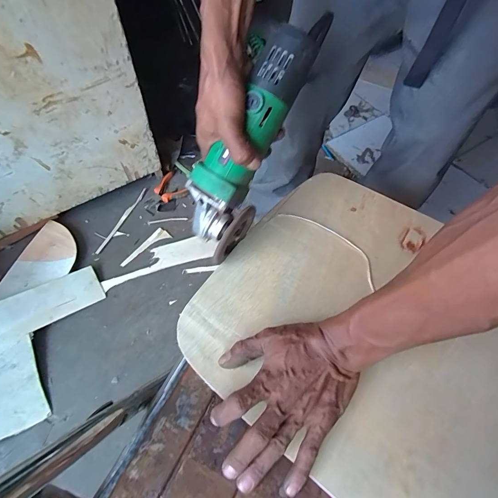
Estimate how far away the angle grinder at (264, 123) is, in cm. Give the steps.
Edge pixels: (316, 22), (220, 263)
Actual size: about 31.6 cm
Size in the image = sqrt((316 - 220)^2 + (263 - 22)^2) = 259 px
Focal length: about 320 px
Depth = focal length * actual size / size in the image = 320 * 31.6 / 259 = 39.0 cm
